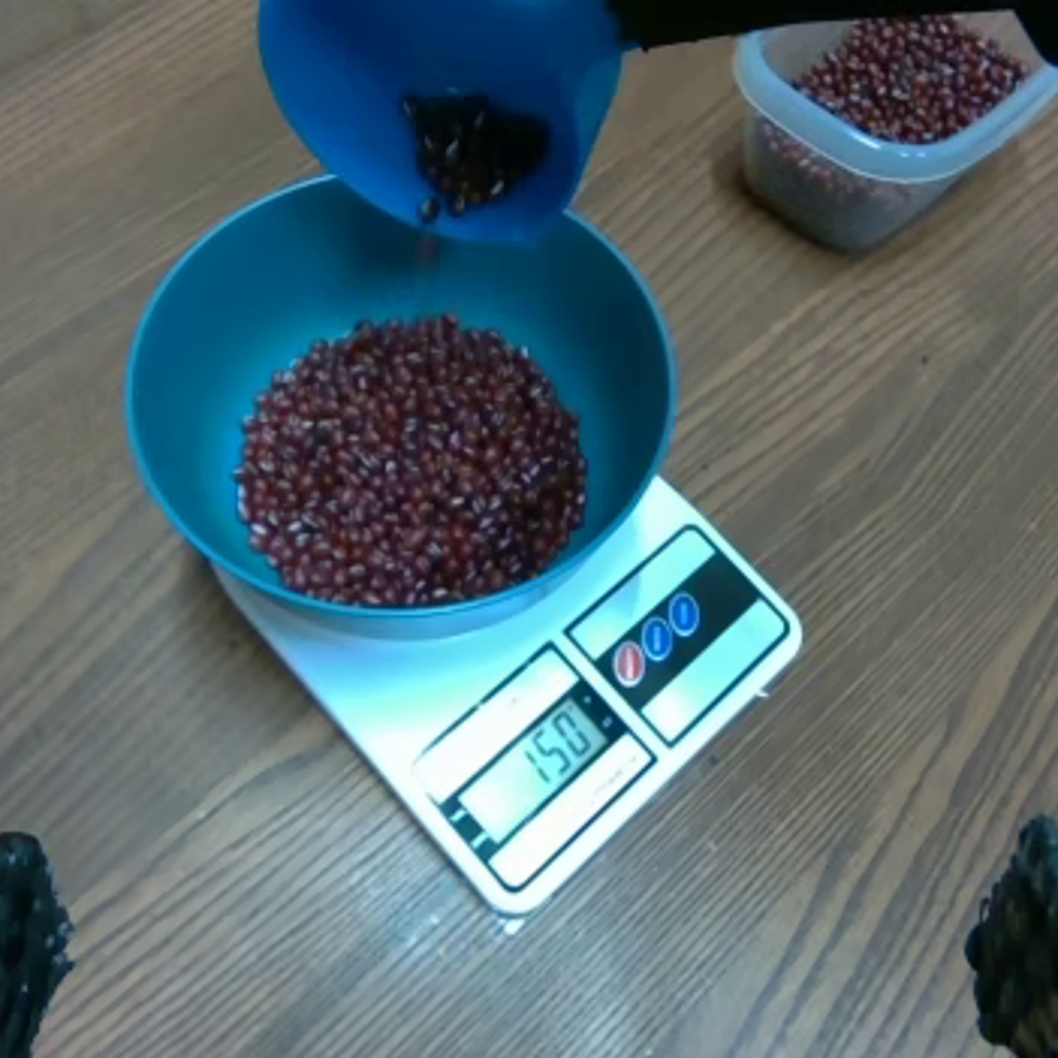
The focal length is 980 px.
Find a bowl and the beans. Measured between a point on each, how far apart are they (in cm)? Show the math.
Bowl: pixel (188, 333), depth ≈ 32.0 cm
Beans: pixel (411, 456), depth ≈ 33.7 cm
Offset in the image plane ≈ 8.1 cm
Depth offset = 33.7 - 32.0 = 1.7 cm
Total distance = √(offset in the image plane² + depth offset²) = √(8.1² + 1.7²) = 8.3 cm
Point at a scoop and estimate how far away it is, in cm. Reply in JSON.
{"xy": [444, 110], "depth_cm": 25.4}
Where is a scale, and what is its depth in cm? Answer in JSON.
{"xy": [712, 655], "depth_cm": 35.6}
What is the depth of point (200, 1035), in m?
0.306
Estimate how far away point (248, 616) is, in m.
0.345
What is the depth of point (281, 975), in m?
0.315
